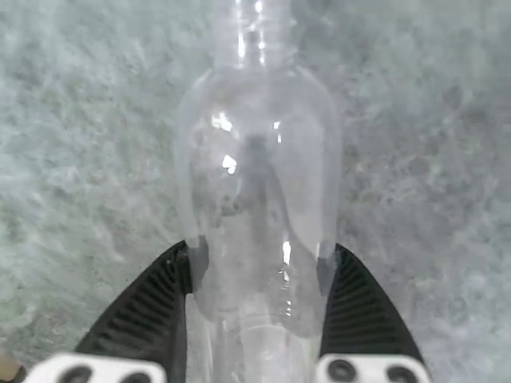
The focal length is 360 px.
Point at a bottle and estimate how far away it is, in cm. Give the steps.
Pixel: (258, 148)
Endpoints: (179, 191), (338, 191)
Size in the image = 338 − 179 = 159 px
Real size ≈ 5.4 cm
Depth = focal length × real size ÷ size in the image = 360 × 5.4 ÷ 159 = 12.2 cm
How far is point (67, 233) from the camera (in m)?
0.135
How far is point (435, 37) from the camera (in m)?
0.105
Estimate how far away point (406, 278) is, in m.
0.140
